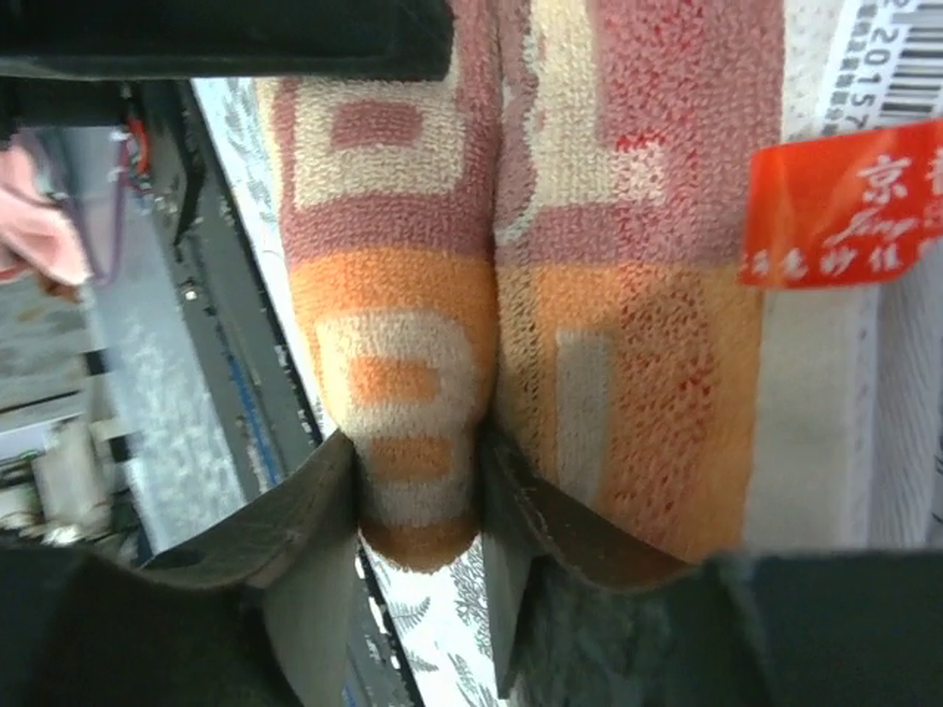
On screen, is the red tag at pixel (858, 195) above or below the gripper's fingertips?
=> Above.
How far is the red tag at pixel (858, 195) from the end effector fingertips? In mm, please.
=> 98 millimetres.
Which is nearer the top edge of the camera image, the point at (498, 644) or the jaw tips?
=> The jaw tips.
